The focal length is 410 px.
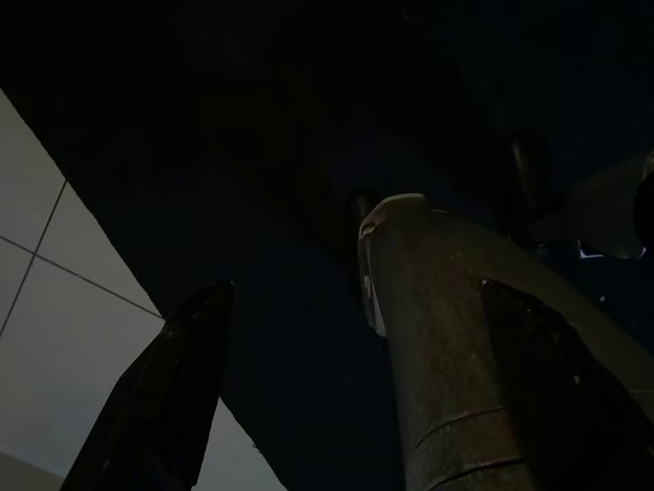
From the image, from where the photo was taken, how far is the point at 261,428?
28.00 inches

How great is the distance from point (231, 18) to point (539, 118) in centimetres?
46.4

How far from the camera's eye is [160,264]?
63.9 cm

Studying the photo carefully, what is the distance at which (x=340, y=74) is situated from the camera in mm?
572

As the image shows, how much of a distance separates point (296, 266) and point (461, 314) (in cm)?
51.1

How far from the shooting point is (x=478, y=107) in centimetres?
57.9

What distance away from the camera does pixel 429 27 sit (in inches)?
22.06

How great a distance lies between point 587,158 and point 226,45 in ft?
1.801

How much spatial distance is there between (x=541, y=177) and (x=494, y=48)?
0.638 feet

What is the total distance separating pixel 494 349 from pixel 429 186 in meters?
0.524

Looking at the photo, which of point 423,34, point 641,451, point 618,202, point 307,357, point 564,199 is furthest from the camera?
point 307,357

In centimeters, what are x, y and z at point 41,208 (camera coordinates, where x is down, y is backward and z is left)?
(-5.9, -62.1, 44.3)

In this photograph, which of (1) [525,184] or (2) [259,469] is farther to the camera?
(2) [259,469]

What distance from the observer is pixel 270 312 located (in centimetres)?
65.0

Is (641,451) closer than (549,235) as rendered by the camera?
Yes

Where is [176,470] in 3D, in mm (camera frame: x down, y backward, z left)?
(41, -75, 28)

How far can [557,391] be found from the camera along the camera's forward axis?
77 mm

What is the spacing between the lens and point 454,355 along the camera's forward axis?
11.8cm

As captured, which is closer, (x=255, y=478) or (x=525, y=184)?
(x=525, y=184)

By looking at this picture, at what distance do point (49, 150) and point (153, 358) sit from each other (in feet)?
2.203

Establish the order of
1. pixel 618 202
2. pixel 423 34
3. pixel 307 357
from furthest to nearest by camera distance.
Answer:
pixel 307 357, pixel 423 34, pixel 618 202

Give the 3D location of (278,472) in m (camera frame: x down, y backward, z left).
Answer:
(0.414, -0.741, 0.091)

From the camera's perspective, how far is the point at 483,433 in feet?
0.318
